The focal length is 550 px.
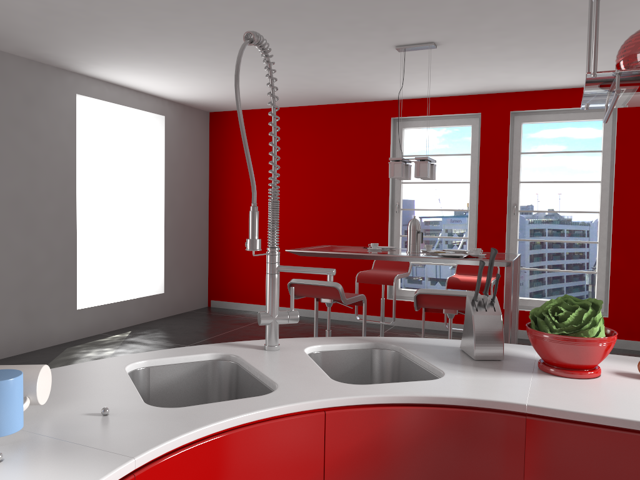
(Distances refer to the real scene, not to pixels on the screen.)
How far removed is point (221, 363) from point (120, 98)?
4.99 metres

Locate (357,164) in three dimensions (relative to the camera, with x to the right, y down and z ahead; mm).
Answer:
(440, -898, 6553)

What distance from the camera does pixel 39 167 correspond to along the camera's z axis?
5010 mm

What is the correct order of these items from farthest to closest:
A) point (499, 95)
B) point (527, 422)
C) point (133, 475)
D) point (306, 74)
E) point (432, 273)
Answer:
1. point (432, 273)
2. point (499, 95)
3. point (306, 74)
4. point (527, 422)
5. point (133, 475)

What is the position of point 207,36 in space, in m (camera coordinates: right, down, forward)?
(-0.84, -1.52, 4.15)

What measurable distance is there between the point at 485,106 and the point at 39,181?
4506 mm

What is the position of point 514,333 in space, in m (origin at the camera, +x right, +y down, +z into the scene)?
(1.54, 0.74, 4.37)

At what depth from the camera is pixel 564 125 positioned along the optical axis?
5758 mm

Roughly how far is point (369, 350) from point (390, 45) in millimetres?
3124

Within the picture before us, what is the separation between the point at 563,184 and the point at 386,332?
2427 millimetres

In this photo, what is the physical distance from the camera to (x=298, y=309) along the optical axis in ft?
22.7

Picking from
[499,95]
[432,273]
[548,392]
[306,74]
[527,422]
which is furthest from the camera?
[432,273]

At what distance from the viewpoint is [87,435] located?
103 centimetres

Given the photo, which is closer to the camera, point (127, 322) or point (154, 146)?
point (127, 322)

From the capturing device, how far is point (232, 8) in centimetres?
356

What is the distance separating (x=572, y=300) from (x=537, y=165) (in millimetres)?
4720

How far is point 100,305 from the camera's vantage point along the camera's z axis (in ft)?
18.8

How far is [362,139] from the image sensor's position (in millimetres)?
6519

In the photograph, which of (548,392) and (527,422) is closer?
(527,422)

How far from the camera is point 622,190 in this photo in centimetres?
546

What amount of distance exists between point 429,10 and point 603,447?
9.97 feet

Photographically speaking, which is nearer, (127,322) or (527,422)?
(527,422)

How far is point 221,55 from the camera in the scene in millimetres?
4664
